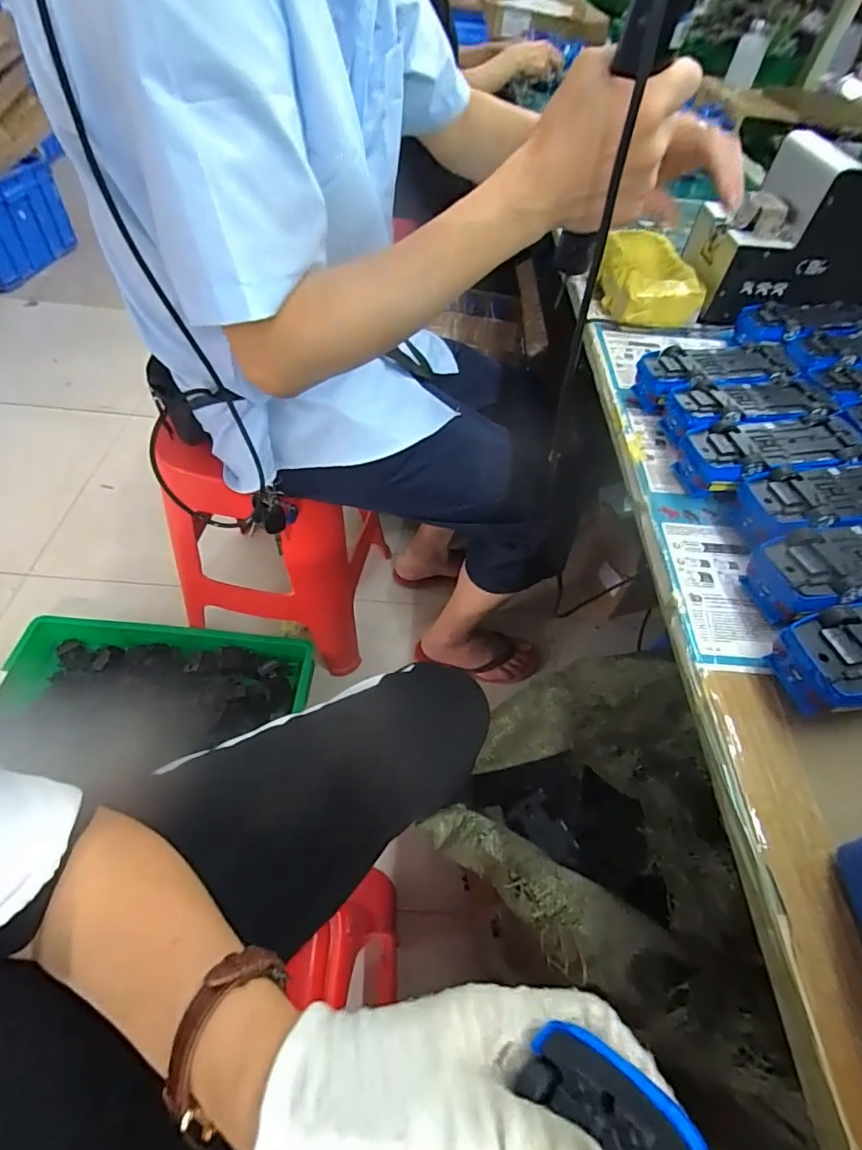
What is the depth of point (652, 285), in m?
0.54
